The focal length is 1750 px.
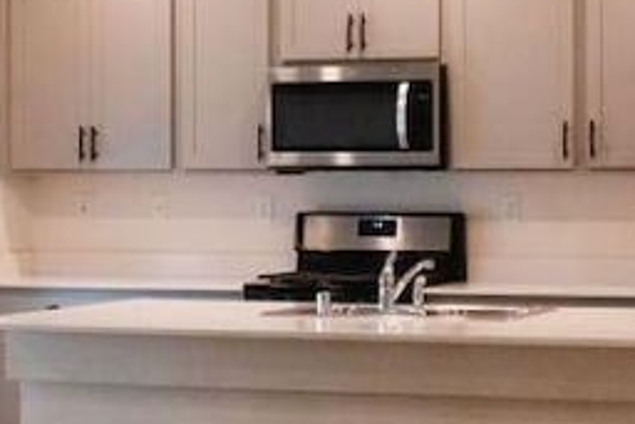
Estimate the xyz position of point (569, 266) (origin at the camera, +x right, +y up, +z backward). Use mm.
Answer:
(1012, -221, -6995)

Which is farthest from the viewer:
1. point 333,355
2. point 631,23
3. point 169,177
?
point 169,177

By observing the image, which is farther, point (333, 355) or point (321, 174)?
point (321, 174)

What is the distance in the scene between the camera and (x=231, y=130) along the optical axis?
7.30 metres

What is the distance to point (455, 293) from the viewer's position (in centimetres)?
668

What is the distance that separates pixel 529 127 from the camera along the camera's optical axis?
676 centimetres

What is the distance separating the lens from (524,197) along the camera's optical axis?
7.09 meters

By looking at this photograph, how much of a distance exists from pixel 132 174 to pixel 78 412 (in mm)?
2696

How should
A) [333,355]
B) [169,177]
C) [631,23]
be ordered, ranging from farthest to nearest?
1. [169,177]
2. [631,23]
3. [333,355]

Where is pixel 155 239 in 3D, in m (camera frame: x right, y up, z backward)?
(-0.71, -0.12, -7.76)

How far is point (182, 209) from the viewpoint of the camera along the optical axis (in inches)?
304

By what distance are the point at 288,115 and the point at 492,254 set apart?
1006 mm

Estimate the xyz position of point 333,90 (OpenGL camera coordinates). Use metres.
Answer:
(0.06, 0.49, -7.00)

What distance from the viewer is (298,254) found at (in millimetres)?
7344

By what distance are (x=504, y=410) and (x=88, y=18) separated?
3448mm

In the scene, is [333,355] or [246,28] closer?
[333,355]

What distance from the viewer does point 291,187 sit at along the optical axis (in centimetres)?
749

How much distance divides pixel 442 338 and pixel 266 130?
2.72 metres

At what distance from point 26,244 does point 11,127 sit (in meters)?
0.57

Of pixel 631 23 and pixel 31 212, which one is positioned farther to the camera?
pixel 31 212

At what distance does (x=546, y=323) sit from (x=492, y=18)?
2.22 metres

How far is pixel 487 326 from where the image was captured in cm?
478

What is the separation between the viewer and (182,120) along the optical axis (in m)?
7.38
